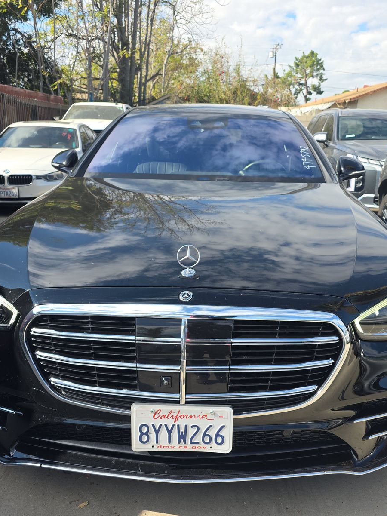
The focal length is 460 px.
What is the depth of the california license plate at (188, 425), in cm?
139.1
